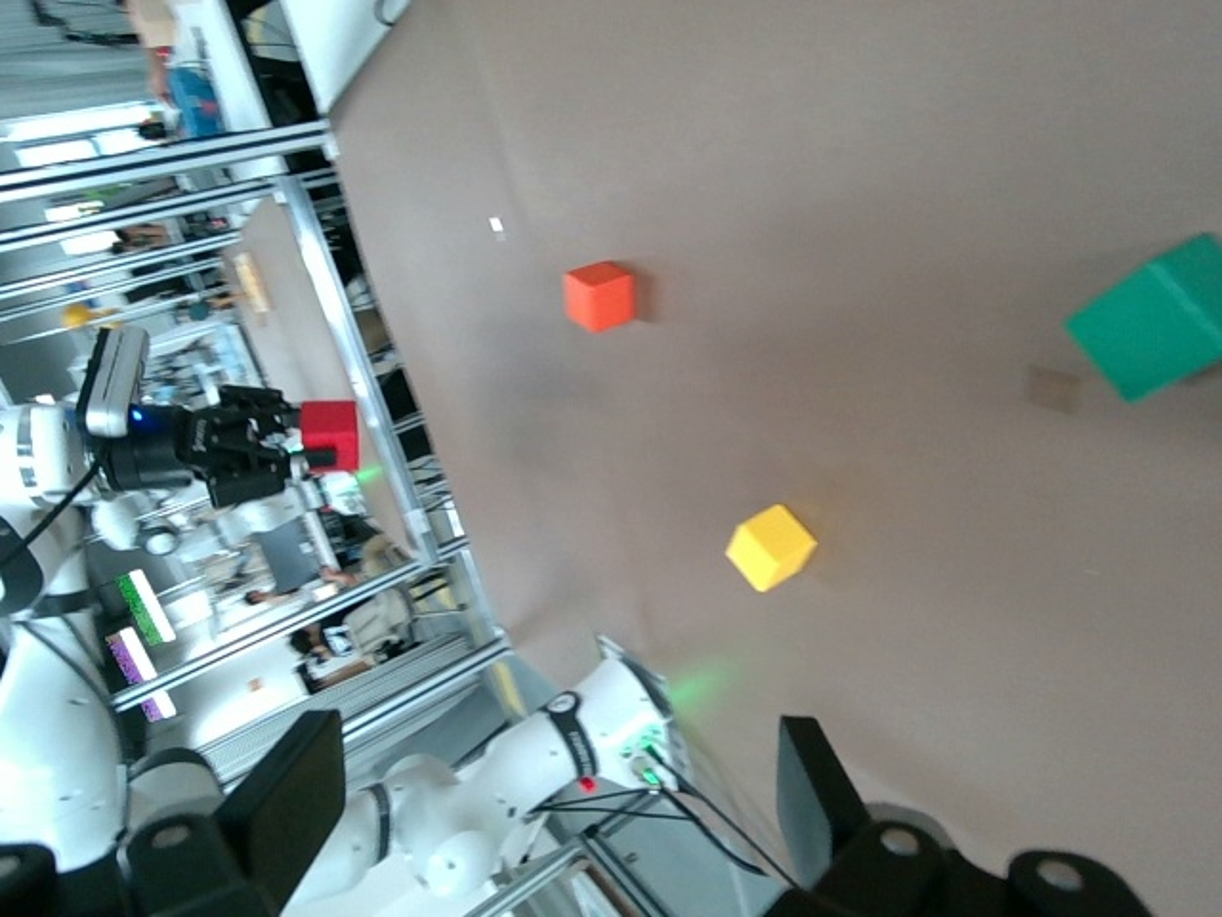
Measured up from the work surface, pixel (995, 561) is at 0.000 metres.
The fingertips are 0.362 metres off the work surface.
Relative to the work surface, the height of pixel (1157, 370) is 0.049 metres.
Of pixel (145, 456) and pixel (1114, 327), pixel (1114, 327) is lower.
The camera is 0.402 metres above the work surface.
